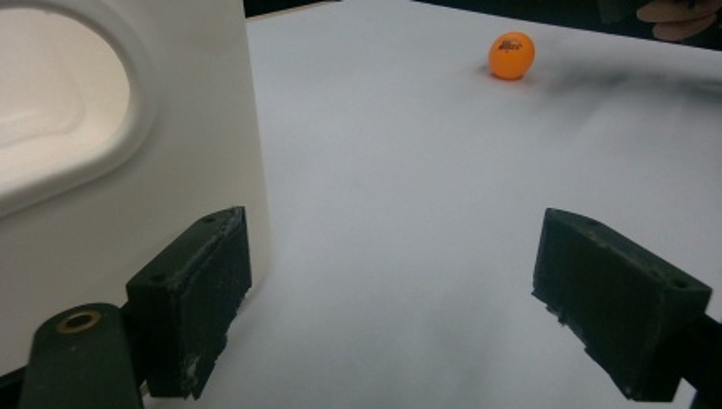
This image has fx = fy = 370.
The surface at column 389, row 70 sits 363 mm from the camera.
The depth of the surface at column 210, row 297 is 69 mm.
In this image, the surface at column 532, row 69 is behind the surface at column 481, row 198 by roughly 165 mm.
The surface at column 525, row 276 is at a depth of 169 mm.
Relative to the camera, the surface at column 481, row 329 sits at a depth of 147 mm.
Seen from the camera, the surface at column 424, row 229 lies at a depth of 191 mm.
